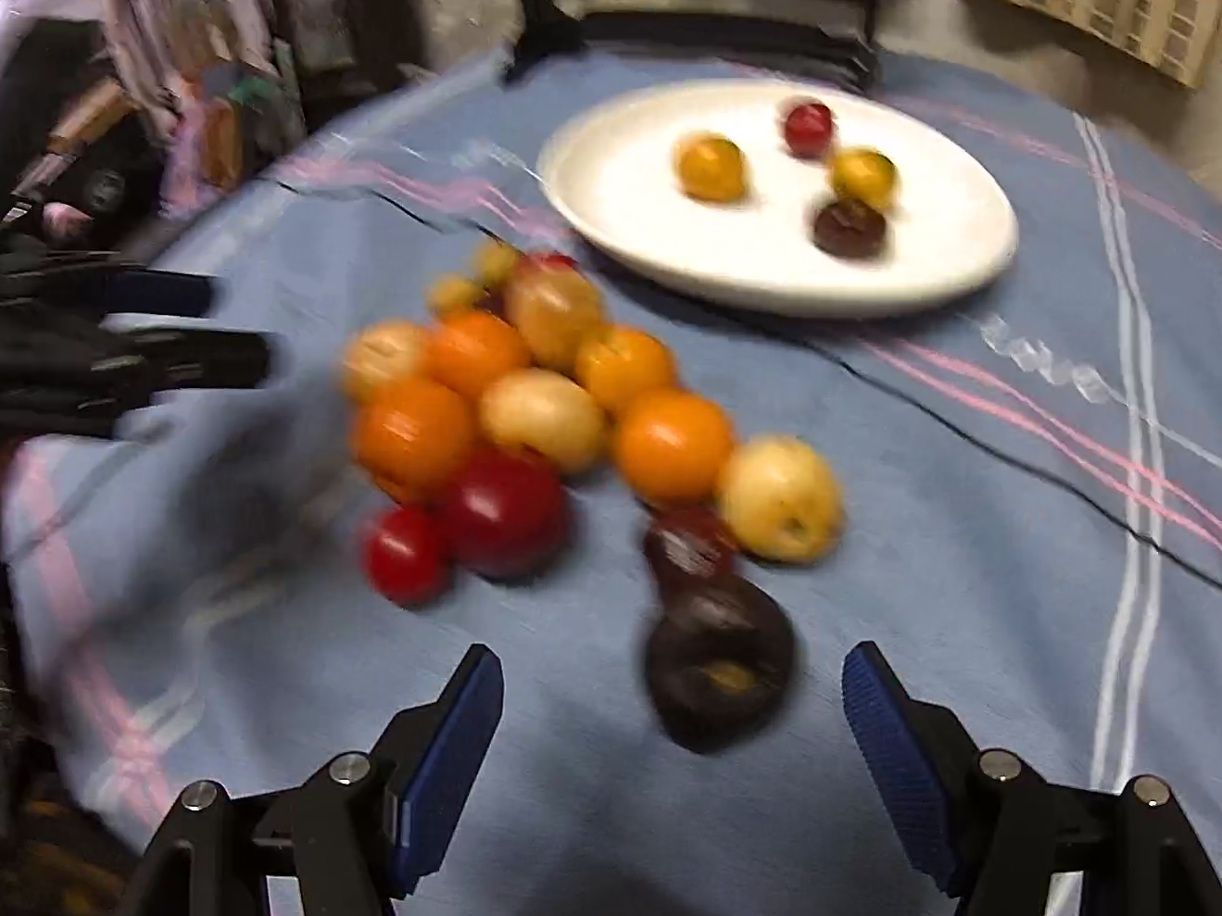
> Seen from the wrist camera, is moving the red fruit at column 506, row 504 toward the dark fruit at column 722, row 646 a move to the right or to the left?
right
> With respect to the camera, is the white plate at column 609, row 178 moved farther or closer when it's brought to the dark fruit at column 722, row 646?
closer
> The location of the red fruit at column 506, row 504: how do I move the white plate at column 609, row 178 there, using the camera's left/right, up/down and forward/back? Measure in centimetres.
left: 1.1 cm / down: 19.1 cm / back: 13.0 cm
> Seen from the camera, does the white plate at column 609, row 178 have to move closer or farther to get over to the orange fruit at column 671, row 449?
closer
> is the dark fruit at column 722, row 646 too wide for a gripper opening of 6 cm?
no
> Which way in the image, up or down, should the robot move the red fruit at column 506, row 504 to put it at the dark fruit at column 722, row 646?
down
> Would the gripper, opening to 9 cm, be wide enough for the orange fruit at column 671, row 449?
yes
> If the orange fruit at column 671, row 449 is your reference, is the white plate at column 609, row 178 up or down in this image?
up
